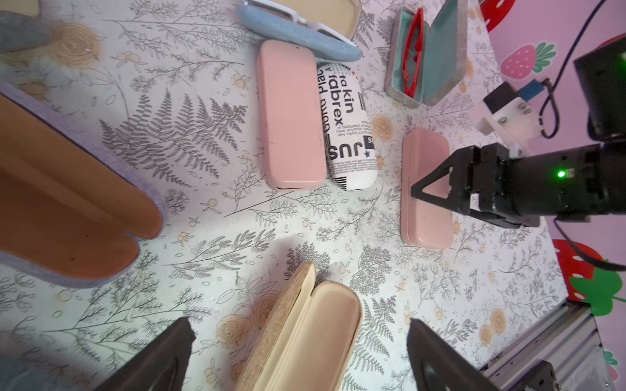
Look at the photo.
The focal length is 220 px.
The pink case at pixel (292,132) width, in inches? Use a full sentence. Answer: The estimated width of the pink case at pixel (292,132) is 2.8 in.
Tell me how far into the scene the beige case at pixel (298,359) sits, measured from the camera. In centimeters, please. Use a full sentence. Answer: The camera sees the beige case at pixel (298,359) at a depth of 23.7 cm.
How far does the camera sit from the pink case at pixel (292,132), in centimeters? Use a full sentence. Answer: The range from the camera to the pink case at pixel (292,132) is 24.5 cm.
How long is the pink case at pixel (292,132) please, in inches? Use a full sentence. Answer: The true length of the pink case at pixel (292,132), not its pixel size, is 6.4 in.
